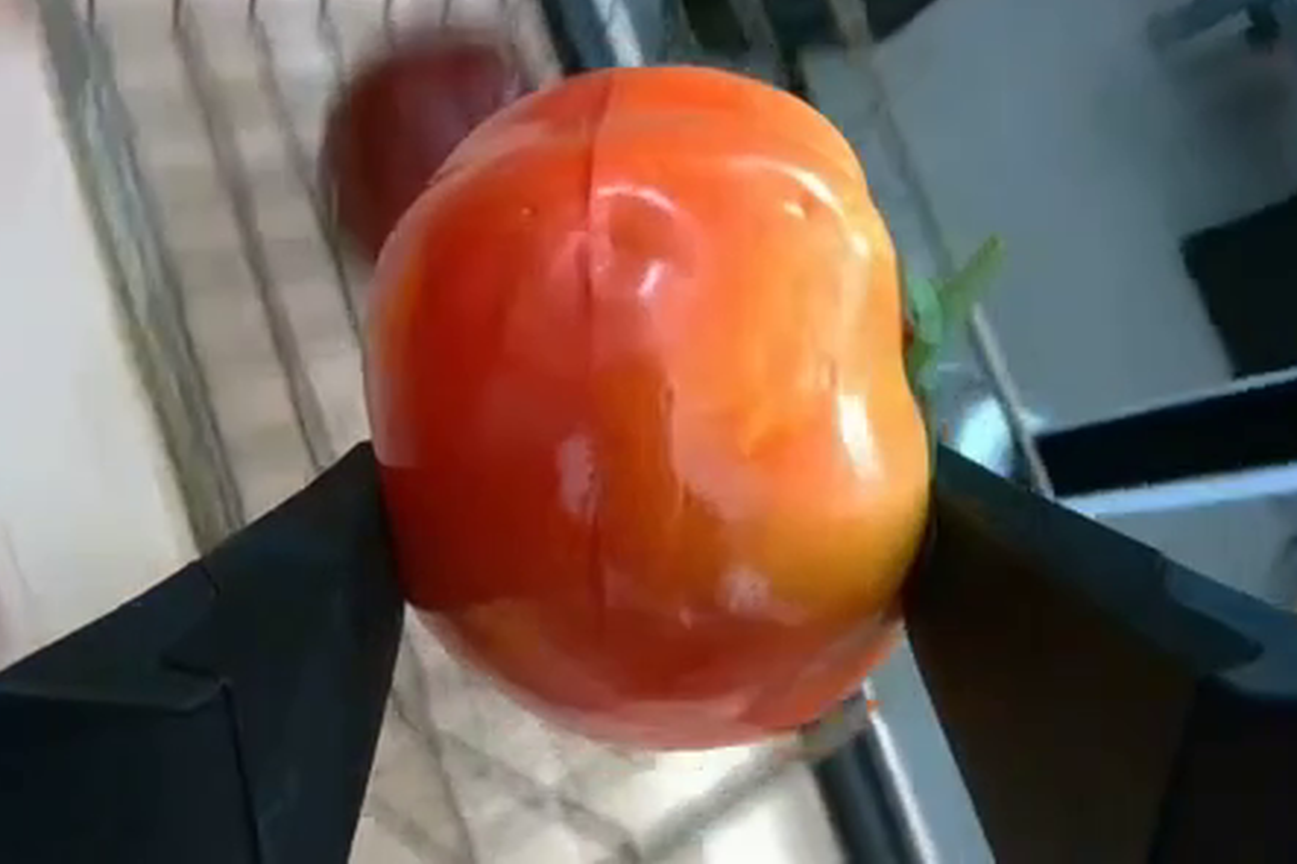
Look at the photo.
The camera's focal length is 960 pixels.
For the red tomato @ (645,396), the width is 0.05 meters.
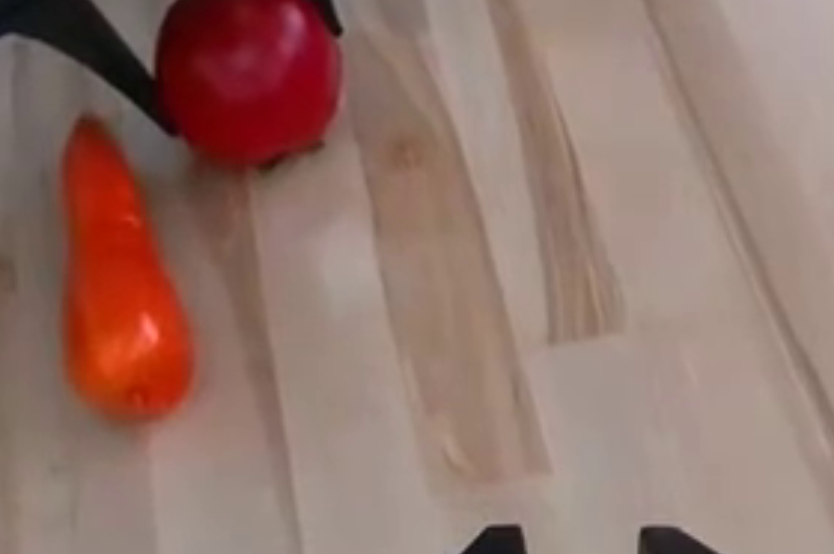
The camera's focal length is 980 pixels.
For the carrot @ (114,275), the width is 0.03 meters.
